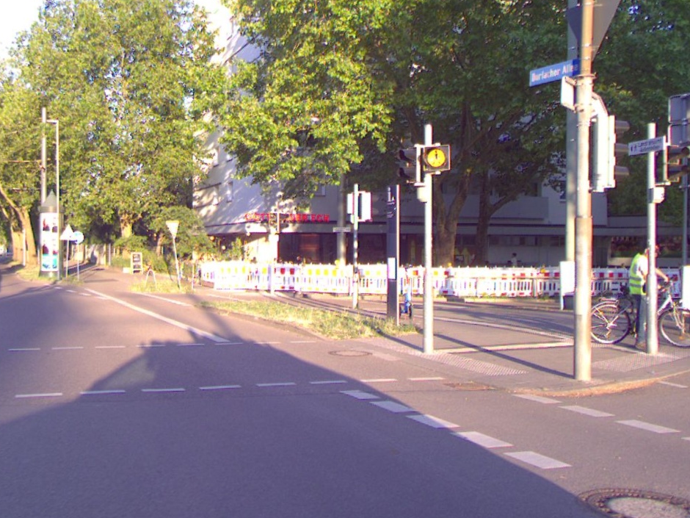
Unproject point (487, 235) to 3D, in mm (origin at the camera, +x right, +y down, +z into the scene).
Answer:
(7888, -1321, 44238)

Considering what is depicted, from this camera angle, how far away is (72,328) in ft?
46.4

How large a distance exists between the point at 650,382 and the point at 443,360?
2577mm

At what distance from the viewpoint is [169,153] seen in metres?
48.1

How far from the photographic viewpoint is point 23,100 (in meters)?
49.7

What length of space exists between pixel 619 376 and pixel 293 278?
23245 mm

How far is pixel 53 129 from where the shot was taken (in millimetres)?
43177

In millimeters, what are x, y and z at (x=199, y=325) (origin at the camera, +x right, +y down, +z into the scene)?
(-3091, 1361, 15227)

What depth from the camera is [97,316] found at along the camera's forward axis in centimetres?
1698

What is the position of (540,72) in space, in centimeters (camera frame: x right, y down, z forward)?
(648, -614, 2655)

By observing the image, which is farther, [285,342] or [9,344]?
[285,342]

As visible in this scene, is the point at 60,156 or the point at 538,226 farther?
the point at 538,226

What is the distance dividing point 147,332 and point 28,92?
134 ft

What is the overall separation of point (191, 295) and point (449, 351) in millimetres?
16210

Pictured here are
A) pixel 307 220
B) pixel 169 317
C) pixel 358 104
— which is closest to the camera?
pixel 169 317

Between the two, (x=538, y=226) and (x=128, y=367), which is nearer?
(x=128, y=367)

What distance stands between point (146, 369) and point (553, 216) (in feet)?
155

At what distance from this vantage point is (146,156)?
157 feet

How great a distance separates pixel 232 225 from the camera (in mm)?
43681

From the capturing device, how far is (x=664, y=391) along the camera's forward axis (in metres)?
9.23

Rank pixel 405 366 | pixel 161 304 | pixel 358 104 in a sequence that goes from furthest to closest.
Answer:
pixel 358 104 > pixel 161 304 > pixel 405 366

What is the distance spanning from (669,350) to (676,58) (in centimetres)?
1411

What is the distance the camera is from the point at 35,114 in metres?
53.8
